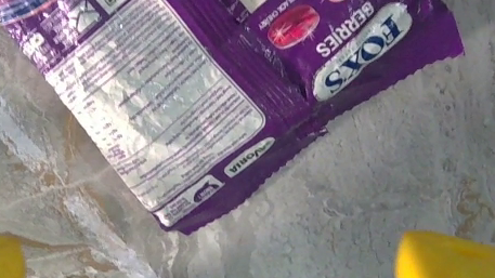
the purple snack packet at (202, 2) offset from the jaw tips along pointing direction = 3 inches.
